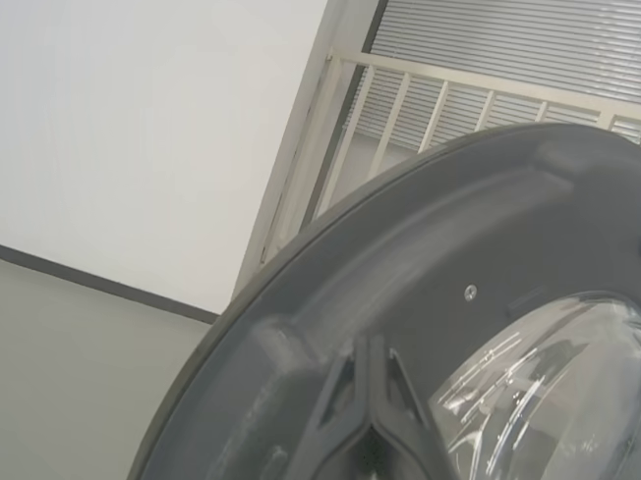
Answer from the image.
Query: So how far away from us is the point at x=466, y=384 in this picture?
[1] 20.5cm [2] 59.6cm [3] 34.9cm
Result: 1
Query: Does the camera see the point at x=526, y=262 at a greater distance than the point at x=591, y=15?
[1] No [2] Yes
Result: 1
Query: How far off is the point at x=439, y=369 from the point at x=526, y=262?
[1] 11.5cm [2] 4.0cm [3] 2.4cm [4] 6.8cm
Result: 4
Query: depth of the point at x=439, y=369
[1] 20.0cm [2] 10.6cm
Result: 1
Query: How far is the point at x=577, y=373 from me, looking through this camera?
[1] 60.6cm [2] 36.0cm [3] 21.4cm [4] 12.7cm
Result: 3
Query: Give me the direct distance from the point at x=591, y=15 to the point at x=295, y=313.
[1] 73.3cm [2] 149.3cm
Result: 2
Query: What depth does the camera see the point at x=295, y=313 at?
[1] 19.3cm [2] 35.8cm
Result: 1
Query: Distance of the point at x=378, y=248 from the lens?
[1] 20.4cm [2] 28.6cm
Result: 1
